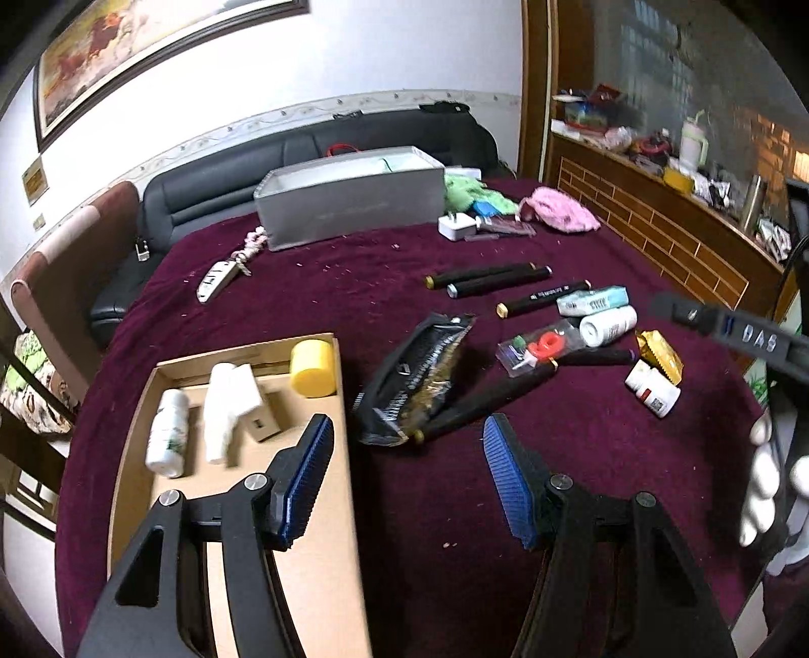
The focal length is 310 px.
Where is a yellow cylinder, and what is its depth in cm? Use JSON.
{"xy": [314, 366], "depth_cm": 23.3}
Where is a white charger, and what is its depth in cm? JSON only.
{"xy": [457, 225], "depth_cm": 42.7}
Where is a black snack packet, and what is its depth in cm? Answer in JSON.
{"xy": [415, 374], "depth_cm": 23.3}
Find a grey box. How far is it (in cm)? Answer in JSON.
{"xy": [349, 198], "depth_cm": 41.1}
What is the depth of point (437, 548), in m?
0.17
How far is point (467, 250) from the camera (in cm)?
41.9
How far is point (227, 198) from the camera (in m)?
1.14
